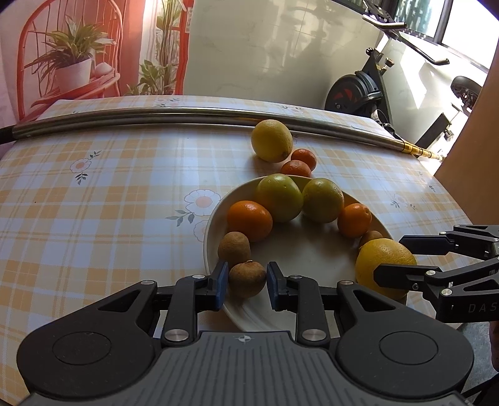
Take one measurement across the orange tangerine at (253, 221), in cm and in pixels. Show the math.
True size ≈ 4.0 cm
Edge pixels: (228, 210), (271, 230)
Size in the image = √((271 - 228)² + (230 - 210)²) = 47 px
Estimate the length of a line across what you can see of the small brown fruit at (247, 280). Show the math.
True size ≈ 2.5 cm
Edge pixels: (247, 261), (247, 298)
Size in the image = 298 - 261 = 37 px
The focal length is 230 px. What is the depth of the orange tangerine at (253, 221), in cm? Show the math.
Depth = focal length × true size / size in the image = 230 × 4.0 / 47 = 19.6 cm
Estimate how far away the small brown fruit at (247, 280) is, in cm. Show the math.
Depth = focal length × true size / size in the image = 230 × 2.5 / 37 = 15.5 cm
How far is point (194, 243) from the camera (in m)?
0.205
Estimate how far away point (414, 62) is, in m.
0.882
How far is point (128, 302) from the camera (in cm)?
7.8
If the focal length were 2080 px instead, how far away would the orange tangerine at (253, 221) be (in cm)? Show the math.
Depth = focal length × true size / size in the image = 2080 × 4.0 / 47 = 177.0 cm
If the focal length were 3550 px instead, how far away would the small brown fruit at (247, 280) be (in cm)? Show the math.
Depth = focal length × true size / size in the image = 3550 × 2.5 / 37 = 239.9 cm
